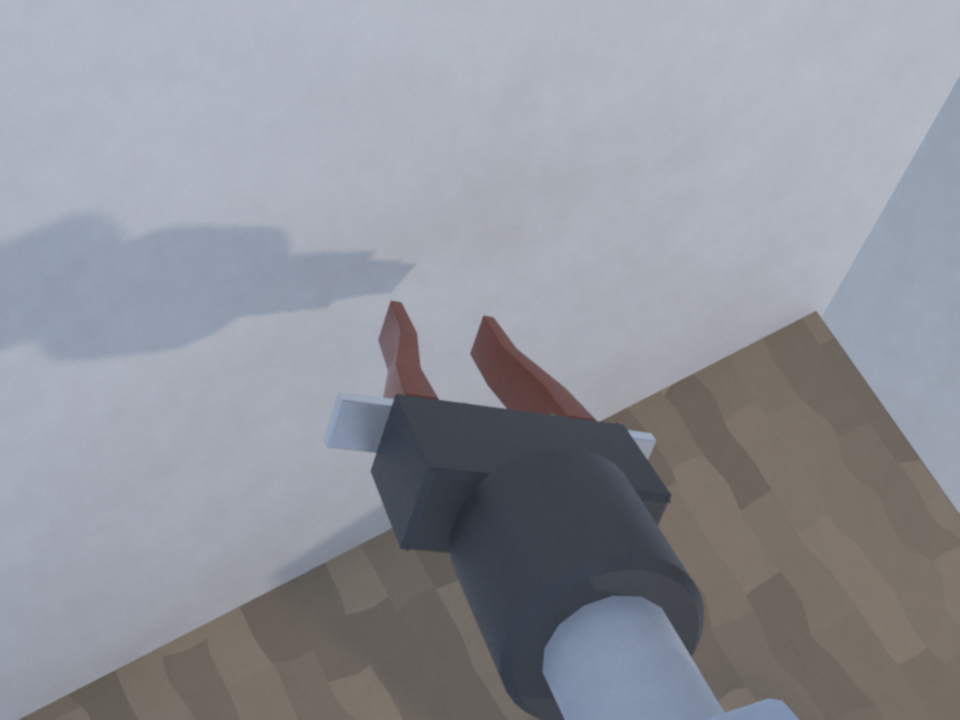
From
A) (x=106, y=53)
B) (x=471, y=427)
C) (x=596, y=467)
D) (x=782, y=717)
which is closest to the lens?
(x=782, y=717)

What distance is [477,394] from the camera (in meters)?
0.79

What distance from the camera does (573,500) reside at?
0.43 meters

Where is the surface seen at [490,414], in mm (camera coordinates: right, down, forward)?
(4, 19, 494)

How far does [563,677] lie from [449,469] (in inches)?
3.21

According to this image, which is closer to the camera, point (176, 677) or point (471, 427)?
point (471, 427)

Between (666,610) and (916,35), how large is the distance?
1.219 feet

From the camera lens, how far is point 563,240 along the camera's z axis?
0.67 meters

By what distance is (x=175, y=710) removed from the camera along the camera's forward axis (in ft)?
2.85

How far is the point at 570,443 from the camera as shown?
49.3 centimetres

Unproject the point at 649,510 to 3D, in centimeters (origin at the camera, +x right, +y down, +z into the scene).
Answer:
(5.7, 5.0, 48.1)

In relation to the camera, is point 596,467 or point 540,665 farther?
point 596,467

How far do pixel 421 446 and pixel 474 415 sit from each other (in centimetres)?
3.6

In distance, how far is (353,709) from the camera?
2.864 ft

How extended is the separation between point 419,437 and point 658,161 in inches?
9.35

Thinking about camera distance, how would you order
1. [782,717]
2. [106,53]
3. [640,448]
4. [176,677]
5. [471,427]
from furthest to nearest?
[176,677]
[640,448]
[471,427]
[106,53]
[782,717]

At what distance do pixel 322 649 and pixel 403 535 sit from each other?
450 millimetres

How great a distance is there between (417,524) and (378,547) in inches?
18.30

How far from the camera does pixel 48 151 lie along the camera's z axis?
1.382 feet

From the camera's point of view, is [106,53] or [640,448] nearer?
[106,53]

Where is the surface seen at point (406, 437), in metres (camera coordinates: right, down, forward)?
(-0.024, 0.025, 0.470)

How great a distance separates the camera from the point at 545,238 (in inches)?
25.81

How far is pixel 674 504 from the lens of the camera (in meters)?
0.93
